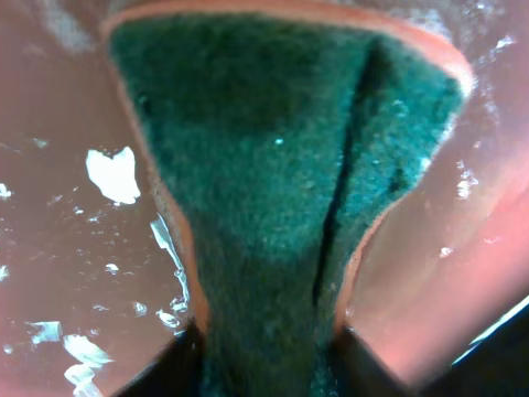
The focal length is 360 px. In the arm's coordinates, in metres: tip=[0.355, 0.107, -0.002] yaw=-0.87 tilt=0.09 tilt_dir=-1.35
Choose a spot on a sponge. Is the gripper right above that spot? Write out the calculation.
Sponge: pixel (294, 110)
Going straight down, the gripper lands at: (264, 322)
Error right in the picture ≈ 0.005 m
Error up in the picture ≈ 0.060 m
Picture right, in the arm's axes = (cos(yaw), sin(yaw)) = (cos(-0.87), sin(-0.87)) = (0.645, -0.764)
Picture up, in the arm's axes = (-sin(yaw), cos(yaw)) = (0.764, 0.645)
Move = error right × picture right + error up × picture up = 0.005 × (0.645, -0.764) + 0.060 × (0.764, 0.645) = (0.049, 0.035) m
Goal = tip + move = (0.355, 0.107) + (0.049, 0.035) = (0.404, 0.142) m
Length of the move = √(0.049² + 0.035²) = 0.060 m
Lined up (within 0.02 m)? 0.060 ≥ 0.02, so no
